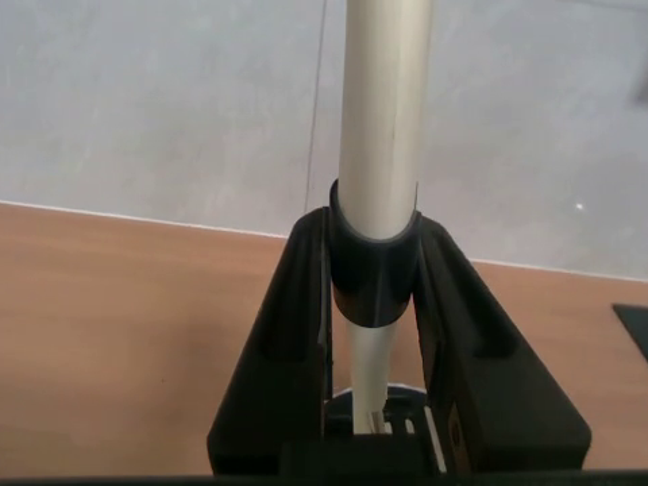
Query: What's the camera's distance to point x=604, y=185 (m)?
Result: 0.739 m
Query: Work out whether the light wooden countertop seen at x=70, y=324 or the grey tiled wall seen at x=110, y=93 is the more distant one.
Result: the grey tiled wall
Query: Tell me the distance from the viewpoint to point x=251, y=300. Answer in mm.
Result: 639 mm
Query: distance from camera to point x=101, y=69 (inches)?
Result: 25.6 in
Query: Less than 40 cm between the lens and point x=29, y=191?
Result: no
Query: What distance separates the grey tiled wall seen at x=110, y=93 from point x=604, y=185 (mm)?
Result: 819 mm
